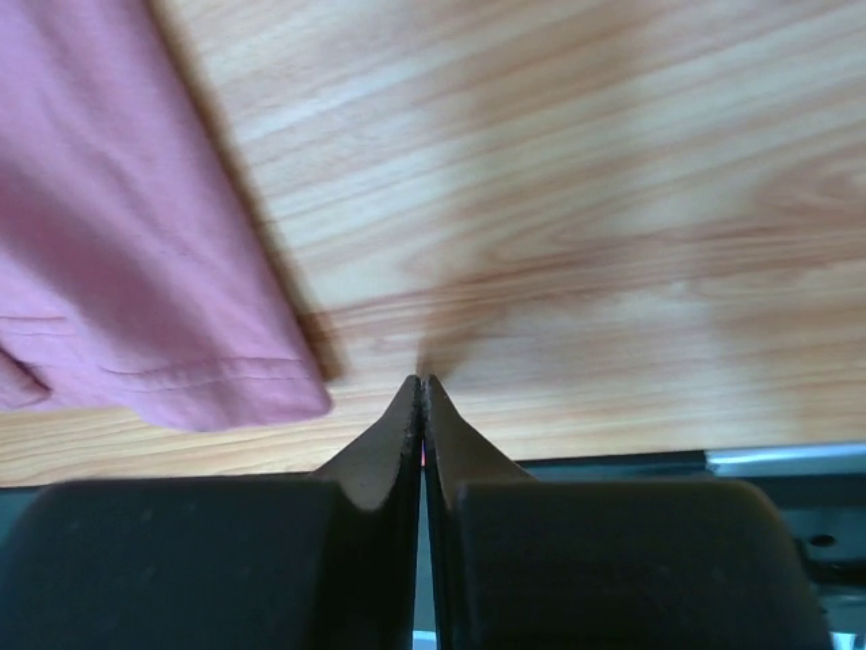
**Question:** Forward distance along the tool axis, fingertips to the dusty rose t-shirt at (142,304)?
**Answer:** 0.8 in.

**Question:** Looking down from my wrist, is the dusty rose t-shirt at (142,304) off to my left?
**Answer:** Yes.

